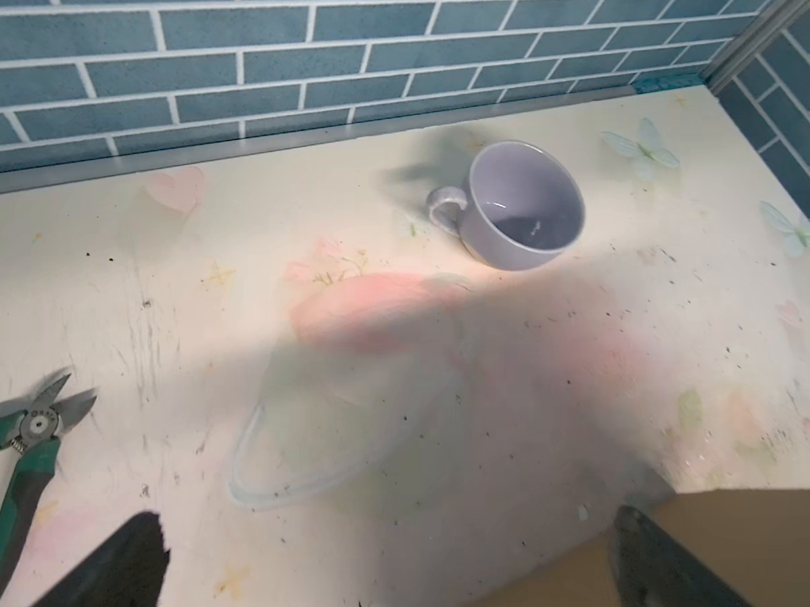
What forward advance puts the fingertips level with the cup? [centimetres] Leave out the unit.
39
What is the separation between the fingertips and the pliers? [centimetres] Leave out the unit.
34
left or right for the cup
right
